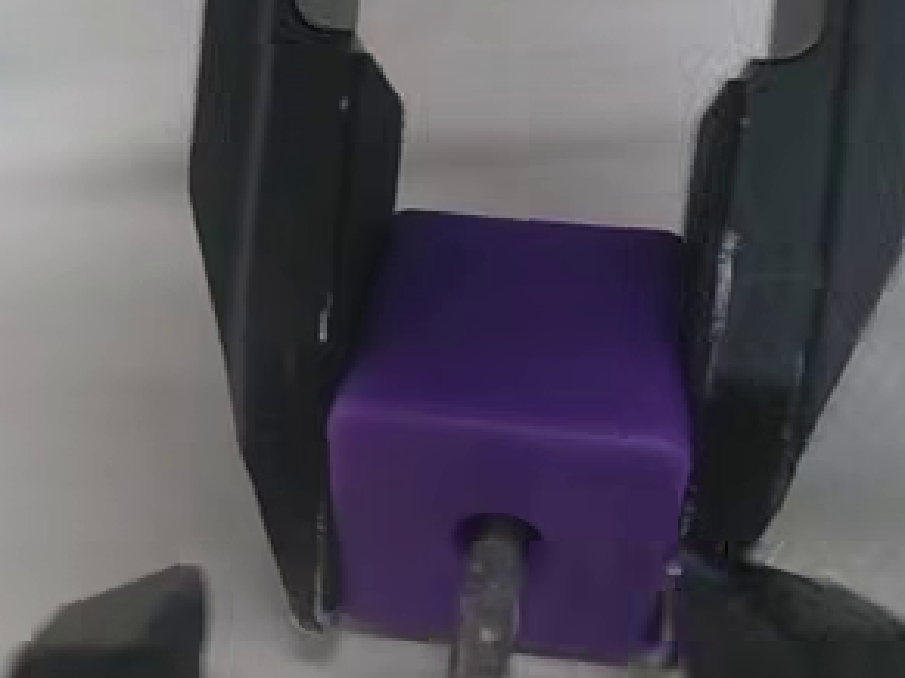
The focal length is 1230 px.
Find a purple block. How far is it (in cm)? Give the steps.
Pixel: (511, 384)
Edge pixels: (330, 418), (690, 450)
Span in the image = sqrt((690 - 330)**2 + (450 - 418)**2) = 361 px
Physical span ~ 2.9 cm
Distance = focal length * physical span / span in the image = 1230 * 2.9 / 361 = 9.9 cm
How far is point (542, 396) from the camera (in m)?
0.099
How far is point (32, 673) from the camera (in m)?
0.077
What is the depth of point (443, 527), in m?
0.107
